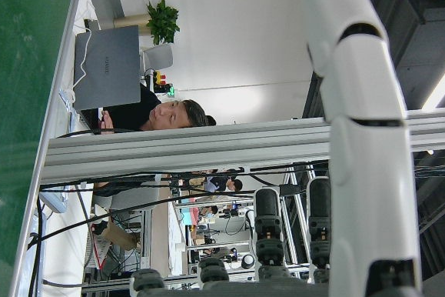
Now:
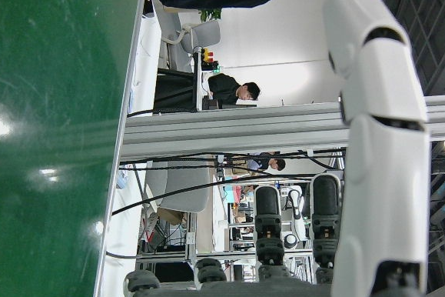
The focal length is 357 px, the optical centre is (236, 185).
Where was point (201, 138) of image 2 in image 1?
[137, 157]
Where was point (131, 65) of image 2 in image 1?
[58, 83]
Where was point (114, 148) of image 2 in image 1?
[34, 167]
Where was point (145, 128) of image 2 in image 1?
[78, 148]
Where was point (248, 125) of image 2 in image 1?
[185, 143]
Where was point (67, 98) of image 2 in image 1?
out of view
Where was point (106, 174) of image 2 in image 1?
[23, 194]
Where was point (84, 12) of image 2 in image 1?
out of view
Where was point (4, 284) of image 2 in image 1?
out of view
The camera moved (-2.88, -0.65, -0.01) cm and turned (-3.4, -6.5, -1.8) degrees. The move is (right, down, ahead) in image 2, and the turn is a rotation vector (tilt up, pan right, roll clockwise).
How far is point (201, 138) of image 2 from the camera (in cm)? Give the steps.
Same point in image 1: (137, 157)
Lens distortion: small
Without the rotation = (137, 157) rotated by (3.4, 6.5, 1.8) degrees = (180, 134)
Parallax in x = 180 - 201 = -21 px
Pixels from centre = 180 - 236 = -56 px
Depth = (focal length * move right - pixels from centre * move ahead) / parallax = (357 * (-2.88) - (-56) * (-0.01)) / (-21) = (-1028.16 - 0.56) / (-21) = -1028.72 / (-21) = 49.0 cm
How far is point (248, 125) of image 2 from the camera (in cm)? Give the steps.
Same point in image 1: (185, 143)
Lens distortion: small
Without the rotation = (185, 143) rotated by (3.4, 6.5, 1.8) degrees = (227, 121)
Parallax in x = 227 - 248 = -21 px
Pixels from centre = 227 - 236 = -9 px
Depth = (focal length * move right - pixels from centre * move ahead) / parallax = (357 * (-2.88) - (-9) * (-0.01)) / (-21) = (-1028.16 - 0.09) / (-21) = -1028.25 / (-21) = 49.0 cm
